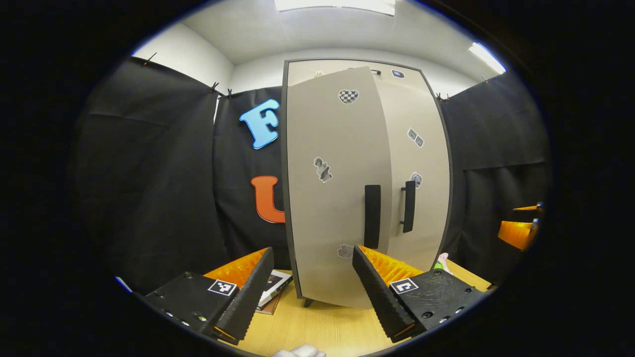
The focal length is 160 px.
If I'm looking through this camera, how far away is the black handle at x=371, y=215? 12.1 inches
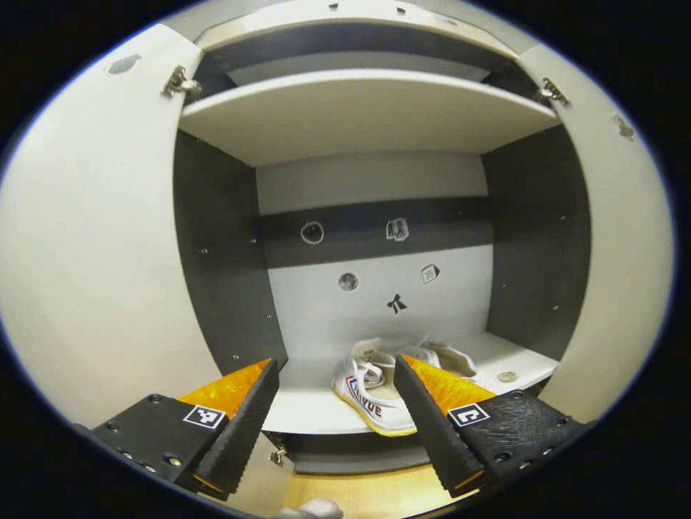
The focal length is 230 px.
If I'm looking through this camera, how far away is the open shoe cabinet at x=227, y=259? 11.4 inches
